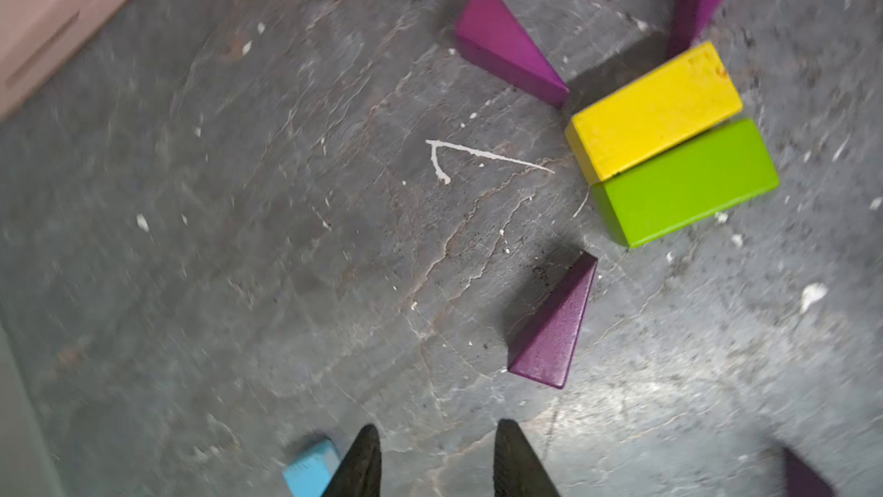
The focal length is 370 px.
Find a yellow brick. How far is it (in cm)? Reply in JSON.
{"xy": [655, 110], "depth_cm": 15.4}
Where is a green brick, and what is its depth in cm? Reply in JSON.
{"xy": [685, 183], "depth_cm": 15.3}
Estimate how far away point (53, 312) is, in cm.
26.8
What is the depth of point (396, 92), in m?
0.21
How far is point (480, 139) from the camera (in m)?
0.20
